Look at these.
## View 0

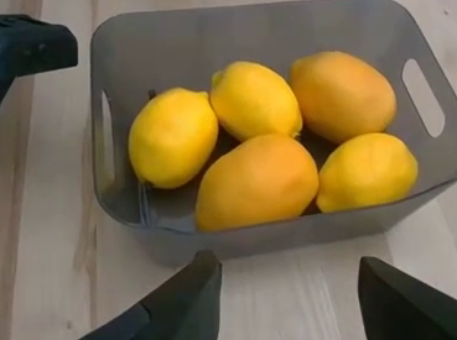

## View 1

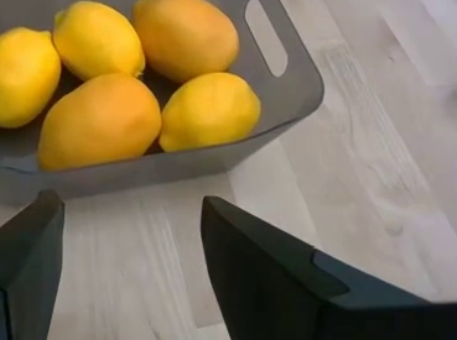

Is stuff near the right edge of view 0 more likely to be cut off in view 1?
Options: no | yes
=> no
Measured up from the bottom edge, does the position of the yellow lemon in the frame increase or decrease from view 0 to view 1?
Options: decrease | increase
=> increase
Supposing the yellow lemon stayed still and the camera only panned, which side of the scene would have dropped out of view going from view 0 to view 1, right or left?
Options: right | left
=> left
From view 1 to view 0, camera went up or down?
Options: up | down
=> up
